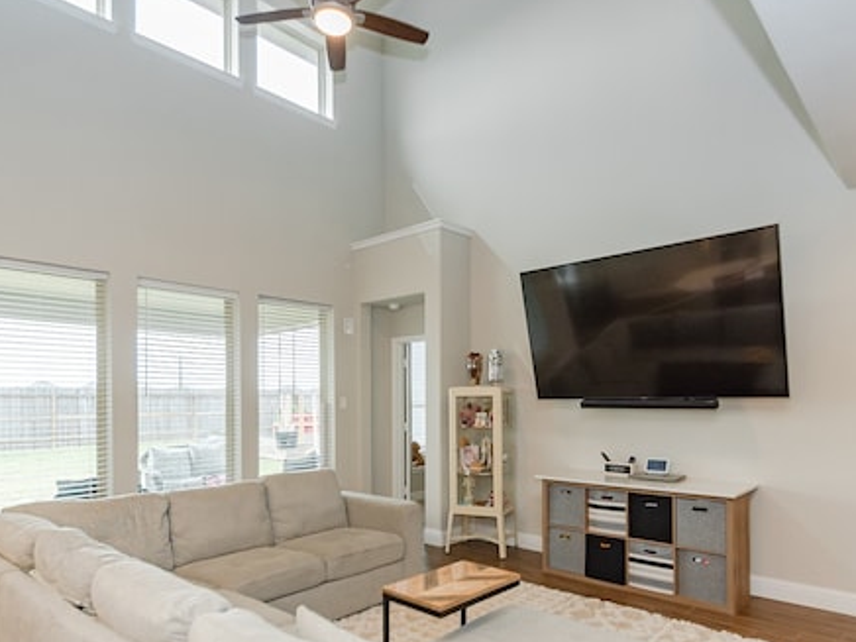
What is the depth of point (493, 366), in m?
5.191
